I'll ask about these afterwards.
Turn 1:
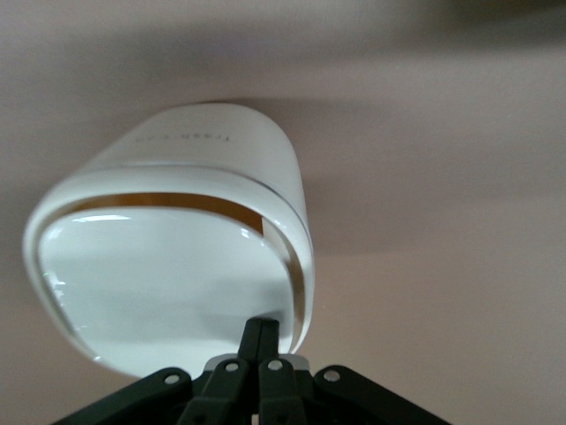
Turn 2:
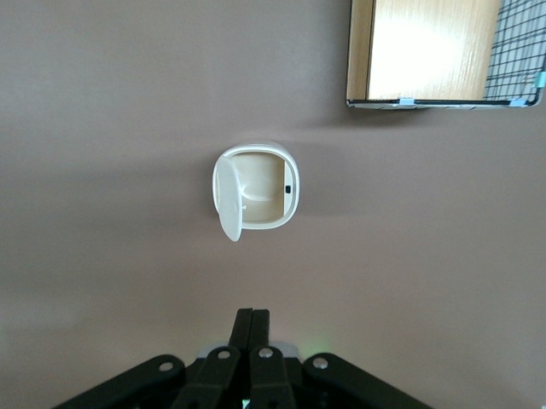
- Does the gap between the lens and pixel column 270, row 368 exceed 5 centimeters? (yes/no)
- yes
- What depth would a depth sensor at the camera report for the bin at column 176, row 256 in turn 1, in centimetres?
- That's 14.1 centimeters.
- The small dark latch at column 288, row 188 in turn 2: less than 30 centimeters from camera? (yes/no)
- no
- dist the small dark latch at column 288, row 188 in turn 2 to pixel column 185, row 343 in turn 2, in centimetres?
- roughly 48.4 centimeters
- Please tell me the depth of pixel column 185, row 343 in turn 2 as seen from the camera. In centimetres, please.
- 75.2 centimeters from the camera.
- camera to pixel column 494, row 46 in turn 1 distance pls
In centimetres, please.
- Approximately 23.4 centimeters.
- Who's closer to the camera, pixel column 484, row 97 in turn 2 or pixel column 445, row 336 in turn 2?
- That would be pixel column 484, row 97 in turn 2.
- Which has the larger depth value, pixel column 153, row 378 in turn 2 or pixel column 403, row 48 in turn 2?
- It's pixel column 403, row 48 in turn 2.
